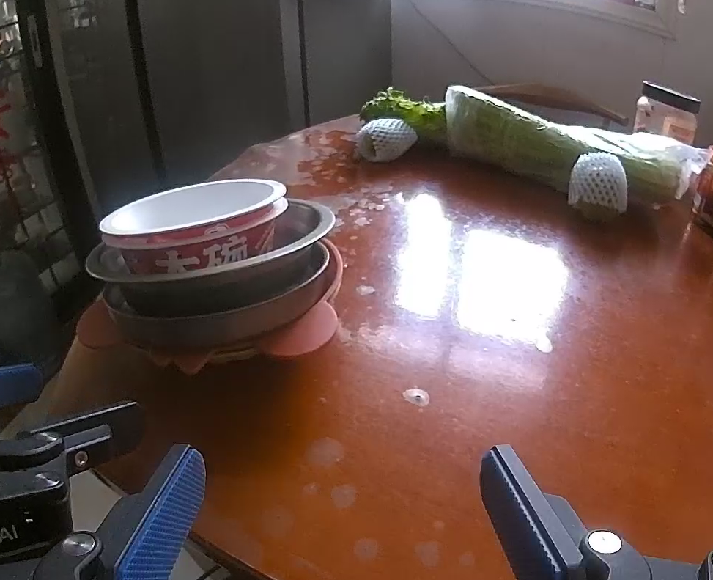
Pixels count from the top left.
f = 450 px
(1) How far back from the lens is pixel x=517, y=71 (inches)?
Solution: 49.9
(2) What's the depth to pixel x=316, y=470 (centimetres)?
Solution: 20.1
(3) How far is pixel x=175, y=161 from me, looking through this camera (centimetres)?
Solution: 119.1
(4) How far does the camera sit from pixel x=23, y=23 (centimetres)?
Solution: 101.8
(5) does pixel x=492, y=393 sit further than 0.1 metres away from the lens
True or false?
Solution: True.
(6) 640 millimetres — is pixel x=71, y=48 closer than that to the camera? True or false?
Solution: False.
